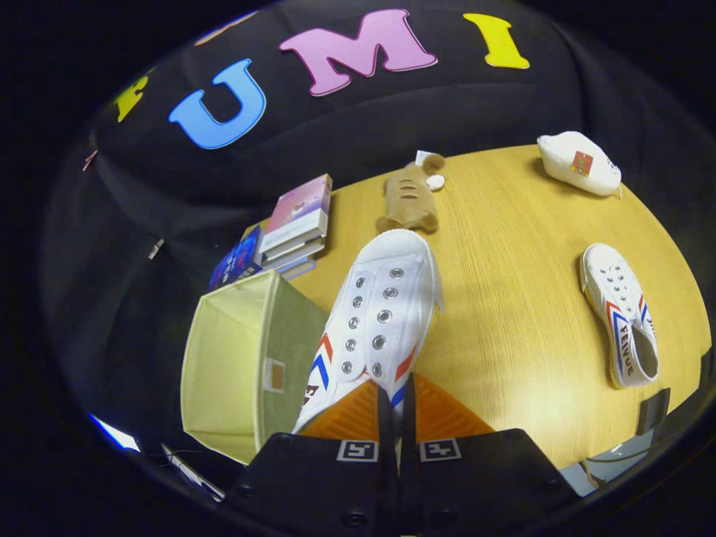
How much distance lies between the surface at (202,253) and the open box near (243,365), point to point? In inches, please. Roughly 30.8 inches in a straight line.
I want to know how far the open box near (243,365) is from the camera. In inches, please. 15.1 inches from the camera.
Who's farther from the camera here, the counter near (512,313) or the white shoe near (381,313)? It's the counter.
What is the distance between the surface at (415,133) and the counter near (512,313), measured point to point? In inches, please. Around 23.6 inches, point to point.
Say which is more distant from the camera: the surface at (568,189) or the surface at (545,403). It would be the surface at (568,189).
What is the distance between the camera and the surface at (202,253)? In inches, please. Approximately 36.8 inches.
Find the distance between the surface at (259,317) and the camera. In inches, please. 15.9 inches or so.
